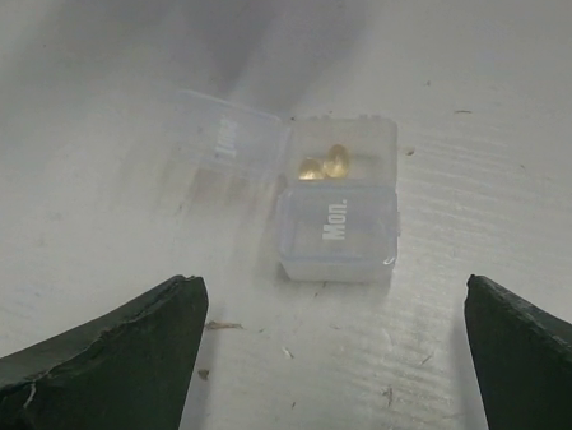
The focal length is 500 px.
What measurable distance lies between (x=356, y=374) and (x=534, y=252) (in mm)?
76

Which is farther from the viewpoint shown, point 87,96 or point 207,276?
point 87,96

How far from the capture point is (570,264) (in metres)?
0.17

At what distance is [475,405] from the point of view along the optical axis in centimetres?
14.9

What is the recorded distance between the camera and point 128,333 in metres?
0.10

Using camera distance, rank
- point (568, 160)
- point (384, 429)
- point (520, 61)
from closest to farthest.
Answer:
point (384, 429)
point (568, 160)
point (520, 61)

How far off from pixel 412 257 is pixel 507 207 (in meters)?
0.04

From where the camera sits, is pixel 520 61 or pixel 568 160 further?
pixel 520 61

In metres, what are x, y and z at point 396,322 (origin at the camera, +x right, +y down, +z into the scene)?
(0.037, 0.036, 0.165)

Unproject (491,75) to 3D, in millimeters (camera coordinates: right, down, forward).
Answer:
(88, -59, 207)

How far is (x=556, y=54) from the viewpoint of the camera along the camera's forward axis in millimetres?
208

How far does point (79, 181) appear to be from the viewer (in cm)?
21.3

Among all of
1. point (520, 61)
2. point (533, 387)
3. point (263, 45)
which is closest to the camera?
point (533, 387)

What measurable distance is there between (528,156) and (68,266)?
18.1 centimetres

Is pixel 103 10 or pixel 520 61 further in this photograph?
pixel 103 10

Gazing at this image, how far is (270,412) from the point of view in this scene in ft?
0.52

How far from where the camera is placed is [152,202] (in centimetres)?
20.2

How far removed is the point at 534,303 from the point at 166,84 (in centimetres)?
17.7

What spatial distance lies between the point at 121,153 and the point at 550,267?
6.84 inches

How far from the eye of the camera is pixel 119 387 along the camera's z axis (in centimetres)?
9.8

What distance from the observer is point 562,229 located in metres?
0.17

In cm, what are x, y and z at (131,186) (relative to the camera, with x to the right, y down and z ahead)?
(-6.2, -1.1, 20.8)

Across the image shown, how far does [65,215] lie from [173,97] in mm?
67
